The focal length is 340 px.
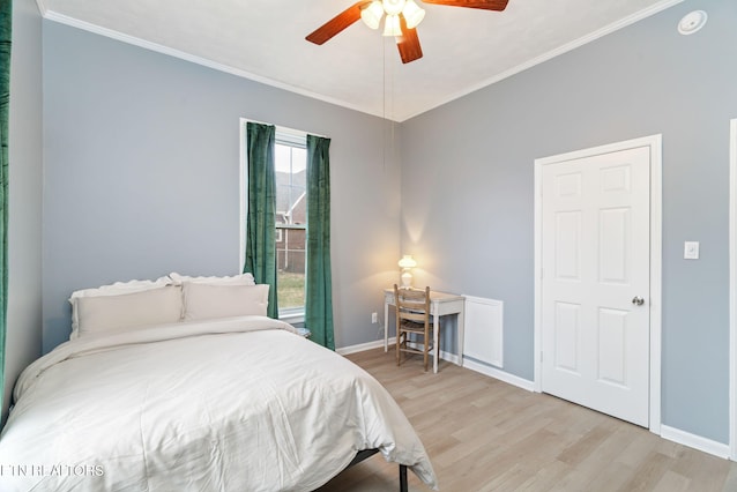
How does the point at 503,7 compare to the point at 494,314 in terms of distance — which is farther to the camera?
the point at 494,314

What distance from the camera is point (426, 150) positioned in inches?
162

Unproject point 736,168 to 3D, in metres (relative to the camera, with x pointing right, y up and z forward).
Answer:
(2.22, 0.47, 2.07)

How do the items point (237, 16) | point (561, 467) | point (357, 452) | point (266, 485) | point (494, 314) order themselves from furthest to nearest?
point (494, 314), point (237, 16), point (561, 467), point (357, 452), point (266, 485)

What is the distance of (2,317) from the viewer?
1222 millimetres

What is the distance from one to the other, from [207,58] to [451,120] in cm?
250

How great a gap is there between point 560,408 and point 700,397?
87cm

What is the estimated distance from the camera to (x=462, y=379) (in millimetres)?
3318

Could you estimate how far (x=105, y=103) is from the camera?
8.81ft

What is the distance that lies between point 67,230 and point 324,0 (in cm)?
247

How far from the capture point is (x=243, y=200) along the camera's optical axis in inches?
130

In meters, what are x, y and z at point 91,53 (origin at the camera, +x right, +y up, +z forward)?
(-2.13, 1.48, 2.64)

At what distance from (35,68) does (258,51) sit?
1.51 metres

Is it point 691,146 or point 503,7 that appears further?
point 691,146

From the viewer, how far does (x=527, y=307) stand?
315cm

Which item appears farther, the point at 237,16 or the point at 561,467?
the point at 237,16

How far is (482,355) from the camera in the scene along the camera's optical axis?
3504mm

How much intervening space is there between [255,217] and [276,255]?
1.49 feet

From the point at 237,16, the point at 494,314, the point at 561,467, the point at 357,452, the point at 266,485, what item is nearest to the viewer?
the point at 266,485

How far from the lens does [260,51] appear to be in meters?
2.94

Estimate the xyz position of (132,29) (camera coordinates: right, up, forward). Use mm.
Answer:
(-1830, 1678, 2665)

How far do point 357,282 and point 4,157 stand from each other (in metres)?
3.17

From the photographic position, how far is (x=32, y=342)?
2.20m
